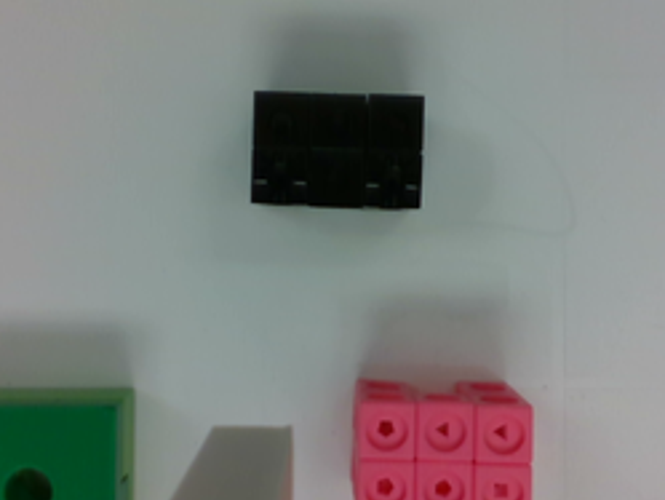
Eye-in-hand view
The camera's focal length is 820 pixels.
Prompt: Along the viewing direction, how far away is the surface at 316,316?
Response: Approx. 31.4cm

Prompt: What's the z-distance of the surface at 343,455 from the camera?
Response: Approx. 31.6cm

Prompt: For this image, determine the depth of the surface at 650,102.
Response: Approx. 31.1cm

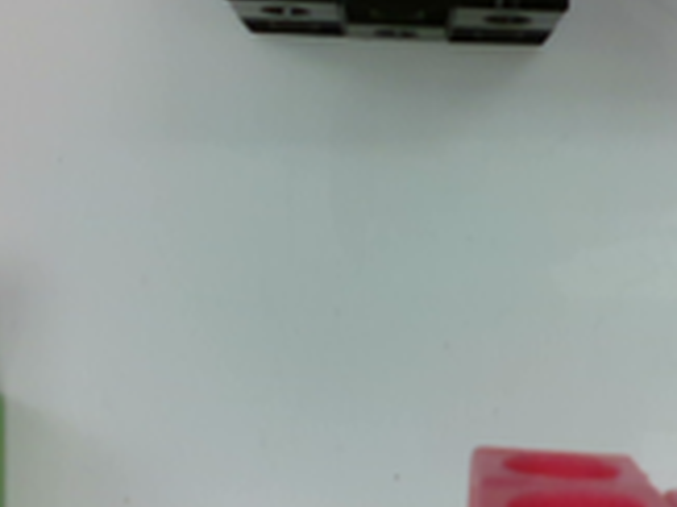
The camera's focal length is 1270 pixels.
Prompt: Along the viewing direction, how far away is the surface at 101,371?
Response: Approx. 25.2cm

Prompt: What's the z-distance of the surface at 2,355 from the camera?
Response: Approx. 25.3cm

Prompt: For this image, determine the depth of the surface at 674,338.
Response: Approx. 24.8cm

